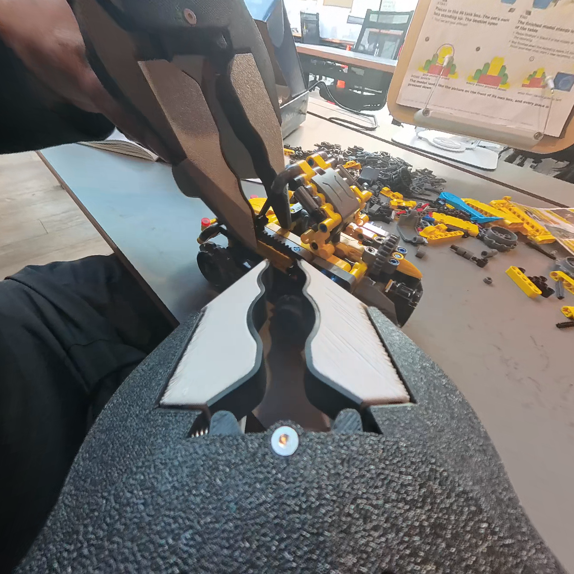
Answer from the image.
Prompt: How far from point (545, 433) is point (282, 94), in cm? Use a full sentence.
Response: The Euclidean distance from point (282, 94) to point (545, 433) measures 57.4 cm.

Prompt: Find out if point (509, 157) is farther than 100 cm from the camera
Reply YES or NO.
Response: YES

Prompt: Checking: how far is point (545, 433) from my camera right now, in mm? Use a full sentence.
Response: Point (545, 433) sits 154 mm from the camera.

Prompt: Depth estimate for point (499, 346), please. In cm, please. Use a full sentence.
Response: The depth of point (499, 346) is 19.6 cm.

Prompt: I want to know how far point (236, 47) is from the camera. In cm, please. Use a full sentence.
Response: The estimated depth of point (236, 47) from the camera is 13.4 cm.

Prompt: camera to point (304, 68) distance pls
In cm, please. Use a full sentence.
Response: Point (304, 68) appears at a camera distance of 205.8 cm.

